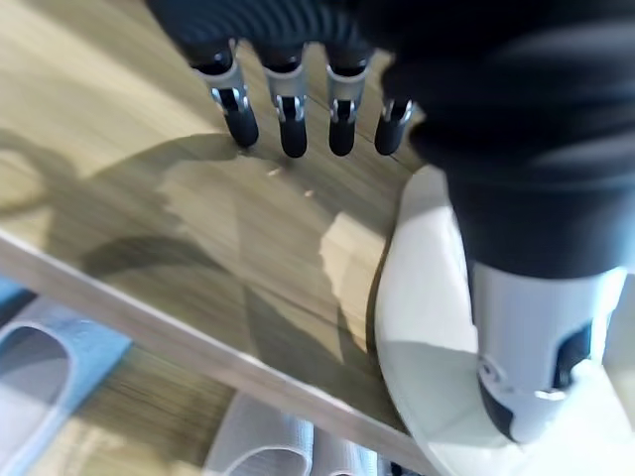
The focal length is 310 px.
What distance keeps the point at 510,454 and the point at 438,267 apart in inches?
2.76

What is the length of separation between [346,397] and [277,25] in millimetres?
117

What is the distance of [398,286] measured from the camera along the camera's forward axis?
13.5 cm

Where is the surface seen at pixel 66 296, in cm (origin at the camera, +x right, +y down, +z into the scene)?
(-8.3, 1.3, 10.1)

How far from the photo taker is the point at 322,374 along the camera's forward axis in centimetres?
11.8

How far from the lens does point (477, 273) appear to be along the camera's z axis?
0.068 metres

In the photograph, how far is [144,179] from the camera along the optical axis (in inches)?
4.57

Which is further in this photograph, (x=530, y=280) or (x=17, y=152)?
(x=17, y=152)

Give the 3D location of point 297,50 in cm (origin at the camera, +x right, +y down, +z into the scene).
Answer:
(-0.8, -6.4, 9.7)

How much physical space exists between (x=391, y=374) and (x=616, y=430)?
0.389 feet

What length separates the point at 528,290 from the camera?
6.2 centimetres

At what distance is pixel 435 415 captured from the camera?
107 millimetres

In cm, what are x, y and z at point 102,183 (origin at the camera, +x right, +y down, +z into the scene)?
(-7.7, -2.5, 10.9)

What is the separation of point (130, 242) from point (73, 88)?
0.216 feet

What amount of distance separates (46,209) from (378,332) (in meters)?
0.123

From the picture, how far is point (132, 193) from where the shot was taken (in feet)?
0.368

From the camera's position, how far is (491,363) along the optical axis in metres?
0.079

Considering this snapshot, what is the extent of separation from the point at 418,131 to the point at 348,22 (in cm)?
2.5

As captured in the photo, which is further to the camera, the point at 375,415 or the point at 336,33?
the point at 375,415

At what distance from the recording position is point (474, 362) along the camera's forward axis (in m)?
0.115

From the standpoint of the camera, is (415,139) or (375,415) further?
(375,415)
